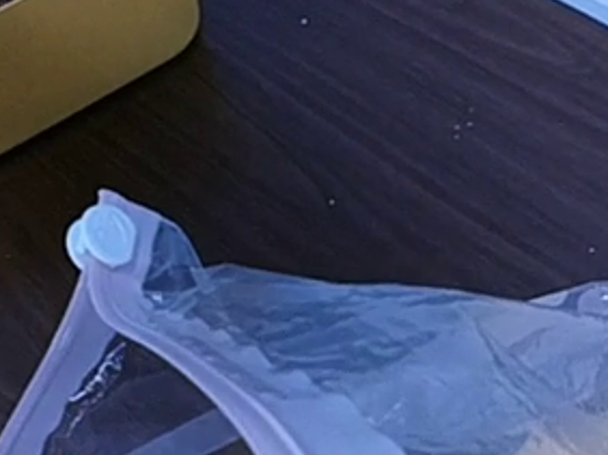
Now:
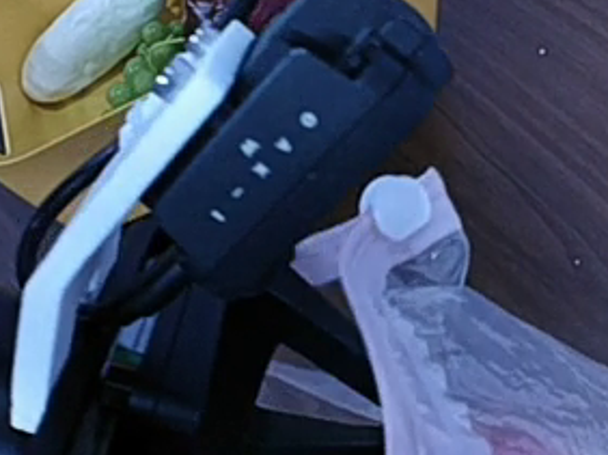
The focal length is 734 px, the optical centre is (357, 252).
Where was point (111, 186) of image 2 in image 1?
moved
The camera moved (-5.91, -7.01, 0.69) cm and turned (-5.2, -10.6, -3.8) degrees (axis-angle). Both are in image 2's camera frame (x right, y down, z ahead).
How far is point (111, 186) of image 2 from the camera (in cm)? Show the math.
In image 1: it moved, so can't triangulate
Depth ~ 10.2 cm
